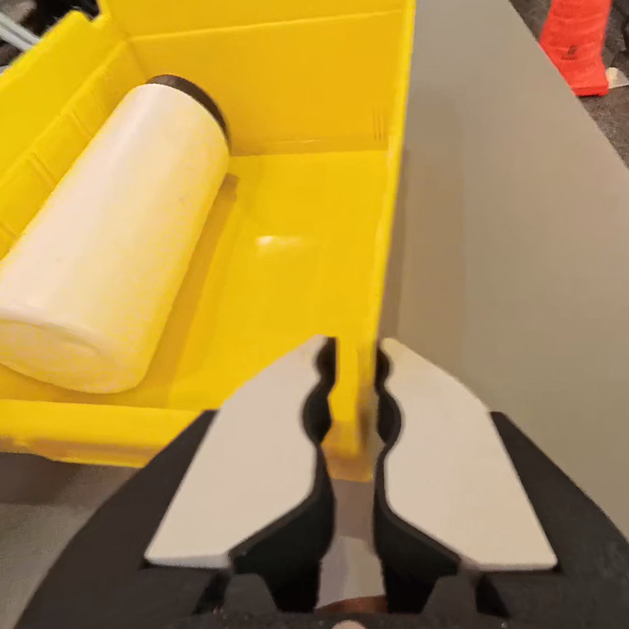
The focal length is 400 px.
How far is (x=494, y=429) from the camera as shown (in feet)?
0.267

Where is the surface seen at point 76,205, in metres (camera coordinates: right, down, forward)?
(-0.110, -0.048, 0.211)

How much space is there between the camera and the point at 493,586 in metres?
0.052

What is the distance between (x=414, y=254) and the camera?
0.832ft

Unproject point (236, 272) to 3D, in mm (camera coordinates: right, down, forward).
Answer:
(-48, -23, 270)

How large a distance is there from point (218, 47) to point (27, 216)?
169 millimetres

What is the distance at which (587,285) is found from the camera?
21.1 centimetres

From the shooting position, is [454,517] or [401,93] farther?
[401,93]

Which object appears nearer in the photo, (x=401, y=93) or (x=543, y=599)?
(x=543, y=599)

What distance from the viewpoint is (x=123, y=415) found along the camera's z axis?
0.151m

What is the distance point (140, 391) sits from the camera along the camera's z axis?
0.223 metres

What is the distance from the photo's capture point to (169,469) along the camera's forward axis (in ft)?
0.253

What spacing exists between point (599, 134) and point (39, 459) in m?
0.413

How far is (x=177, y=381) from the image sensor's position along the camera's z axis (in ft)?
0.735

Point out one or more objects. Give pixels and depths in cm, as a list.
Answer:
- orange cone [584,5]: 138.7 cm

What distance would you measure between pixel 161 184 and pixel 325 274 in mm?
101

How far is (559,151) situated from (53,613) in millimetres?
351
